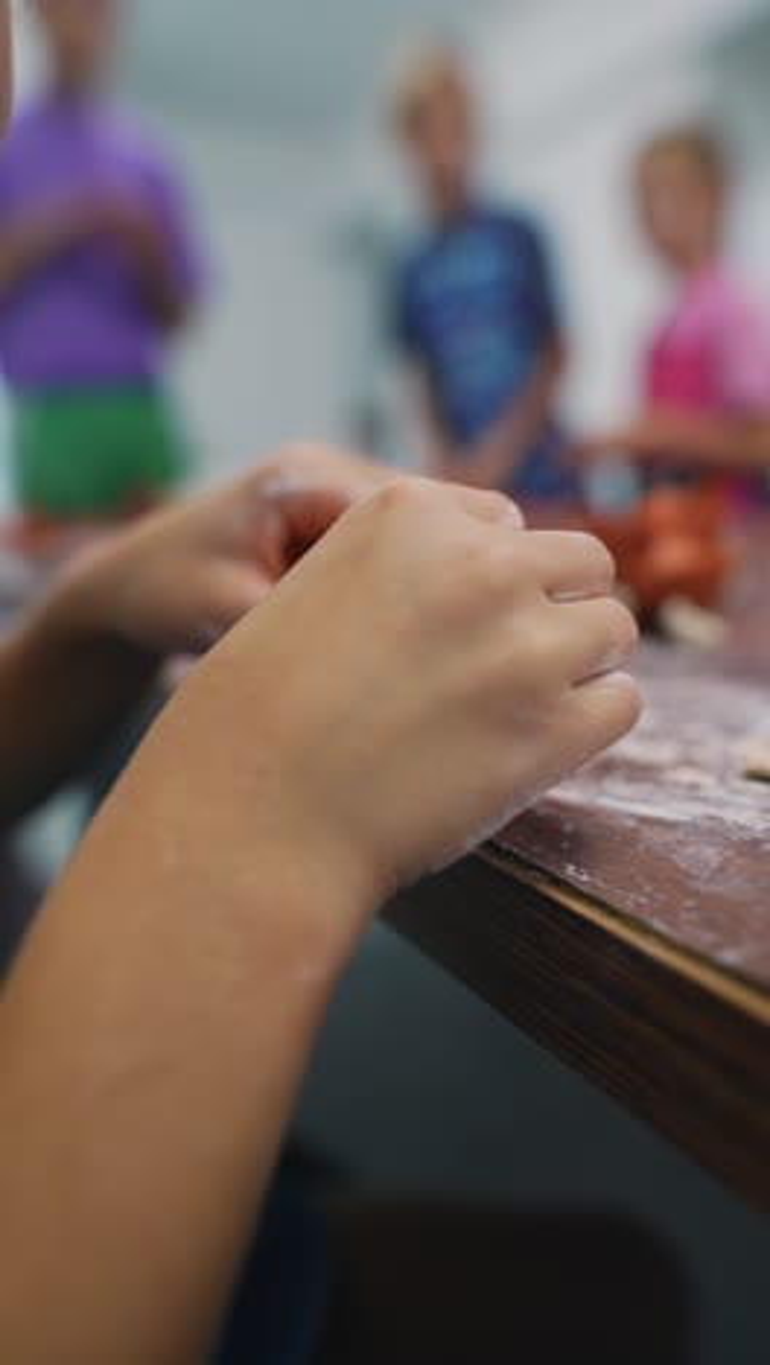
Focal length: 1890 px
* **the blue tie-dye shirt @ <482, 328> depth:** 2.9 metres
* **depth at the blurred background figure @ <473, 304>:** 2.9 metres
